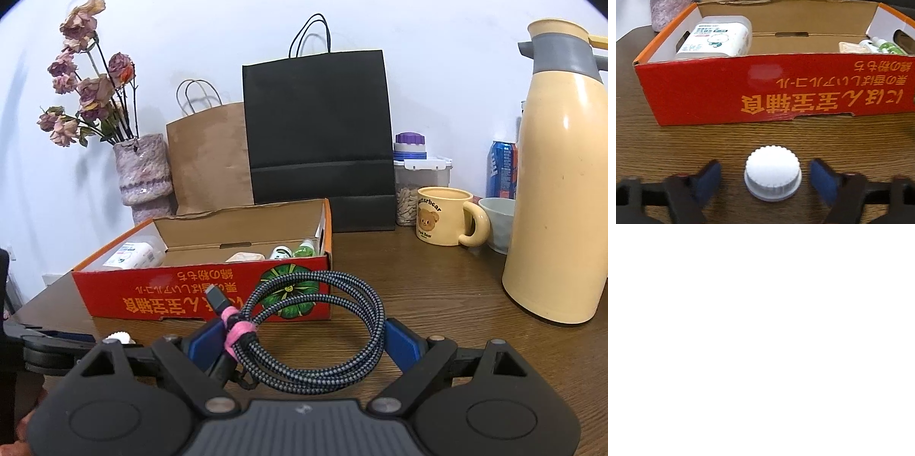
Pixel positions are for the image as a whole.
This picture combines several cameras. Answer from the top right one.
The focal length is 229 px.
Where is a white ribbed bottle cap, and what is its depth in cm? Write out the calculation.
Location: (773, 180)
Endpoints: (744, 175), (801, 171)
Span in the image = √((801 − 744)² + (175 − 171)²) = 57 px
True span ≈ 3.9 cm
Distance from the camera = focal length × true span ÷ span in the image = 229 × 3.9 ÷ 57 = 15.7 cm
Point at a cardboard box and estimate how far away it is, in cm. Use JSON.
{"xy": [798, 90], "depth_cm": 19.1}
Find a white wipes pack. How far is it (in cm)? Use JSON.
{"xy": [716, 38], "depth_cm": 21.6}
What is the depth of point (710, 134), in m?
0.206
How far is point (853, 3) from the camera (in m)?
0.357
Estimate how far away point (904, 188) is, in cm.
8.4
